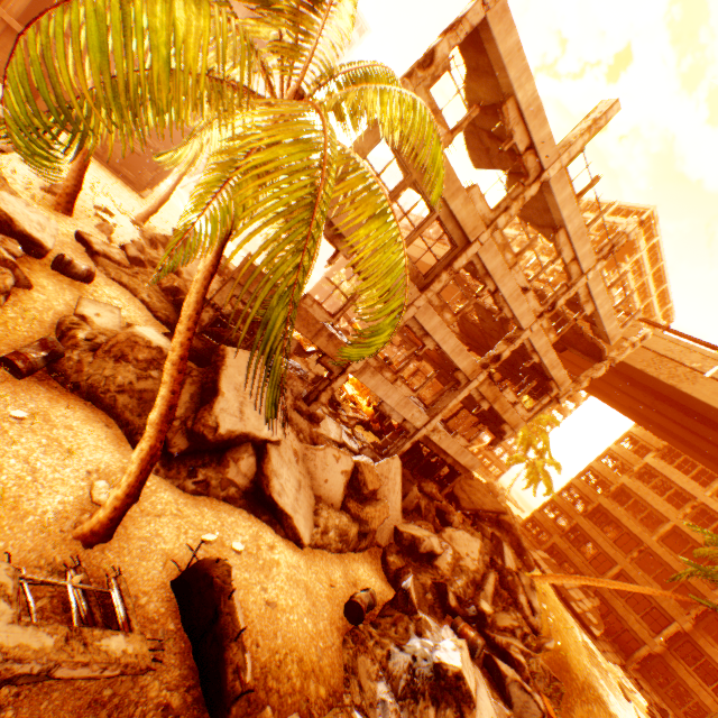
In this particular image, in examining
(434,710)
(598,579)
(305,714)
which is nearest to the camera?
(305,714)

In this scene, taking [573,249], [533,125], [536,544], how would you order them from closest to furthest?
1. [533,125]
2. [573,249]
3. [536,544]

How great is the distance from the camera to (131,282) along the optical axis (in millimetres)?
12273

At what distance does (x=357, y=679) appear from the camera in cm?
727

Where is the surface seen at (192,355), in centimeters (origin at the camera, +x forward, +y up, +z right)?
(1120, 12, -520)

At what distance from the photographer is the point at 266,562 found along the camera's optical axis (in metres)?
7.52

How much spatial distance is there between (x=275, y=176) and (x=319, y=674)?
27.4 feet

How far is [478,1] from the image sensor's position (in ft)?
28.7

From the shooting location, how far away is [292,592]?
750 cm

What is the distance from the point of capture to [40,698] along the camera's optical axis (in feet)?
13.4

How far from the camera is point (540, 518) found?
141ft

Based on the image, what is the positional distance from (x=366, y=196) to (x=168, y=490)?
22.2 feet

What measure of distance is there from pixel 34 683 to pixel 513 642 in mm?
12086

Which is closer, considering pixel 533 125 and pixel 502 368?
pixel 533 125

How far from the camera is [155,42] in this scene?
3027mm

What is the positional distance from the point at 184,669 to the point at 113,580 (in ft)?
5.23

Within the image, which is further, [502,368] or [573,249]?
[502,368]

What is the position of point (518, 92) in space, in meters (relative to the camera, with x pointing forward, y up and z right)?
(10.19, 7.56, 4.54)

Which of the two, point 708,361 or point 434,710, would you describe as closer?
point 434,710

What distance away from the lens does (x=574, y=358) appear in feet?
106

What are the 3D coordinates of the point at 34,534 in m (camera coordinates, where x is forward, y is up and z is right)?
(5.21, -2.55, -4.71)

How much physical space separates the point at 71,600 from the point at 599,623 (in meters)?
39.1

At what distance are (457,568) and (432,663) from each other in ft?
19.3
